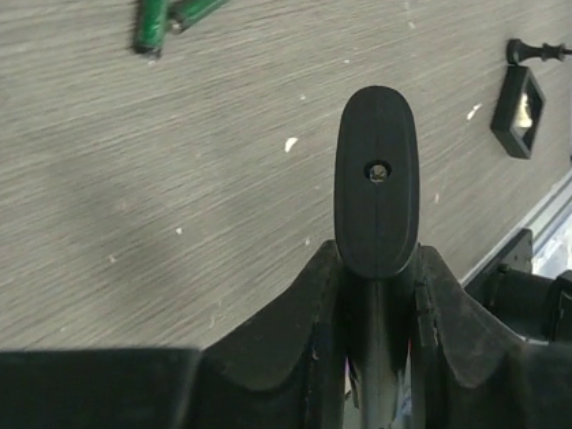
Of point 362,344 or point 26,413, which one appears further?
point 362,344

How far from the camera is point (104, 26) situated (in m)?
0.24

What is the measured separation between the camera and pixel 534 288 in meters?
0.54

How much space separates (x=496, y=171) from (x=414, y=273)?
0.49 meters

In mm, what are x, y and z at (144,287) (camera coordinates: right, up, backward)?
(-62, -32, -283)

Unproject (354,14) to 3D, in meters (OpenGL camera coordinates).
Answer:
(0.042, 0.124, -0.356)

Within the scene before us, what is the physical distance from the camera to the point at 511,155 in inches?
22.33

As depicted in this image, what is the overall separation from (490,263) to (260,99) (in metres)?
0.36

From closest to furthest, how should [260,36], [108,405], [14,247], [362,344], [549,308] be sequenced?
[108,405], [362,344], [14,247], [260,36], [549,308]

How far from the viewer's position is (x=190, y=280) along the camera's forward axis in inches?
11.90

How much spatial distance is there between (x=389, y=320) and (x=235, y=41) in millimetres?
222

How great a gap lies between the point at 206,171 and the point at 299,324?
212mm

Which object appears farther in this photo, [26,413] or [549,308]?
[549,308]

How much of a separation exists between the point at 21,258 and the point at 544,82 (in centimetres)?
56.0

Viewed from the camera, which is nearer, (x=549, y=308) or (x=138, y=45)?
(x=138, y=45)

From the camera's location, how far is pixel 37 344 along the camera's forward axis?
25.2cm

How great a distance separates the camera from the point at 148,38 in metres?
0.25

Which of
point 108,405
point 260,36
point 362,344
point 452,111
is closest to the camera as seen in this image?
point 108,405

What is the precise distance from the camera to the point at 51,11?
0.755ft

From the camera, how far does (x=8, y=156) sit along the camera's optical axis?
0.23 metres

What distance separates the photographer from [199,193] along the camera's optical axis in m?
0.30

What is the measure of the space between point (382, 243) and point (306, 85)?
255 millimetres

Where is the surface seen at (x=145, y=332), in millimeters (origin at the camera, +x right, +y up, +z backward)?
(-63, -54, -289)
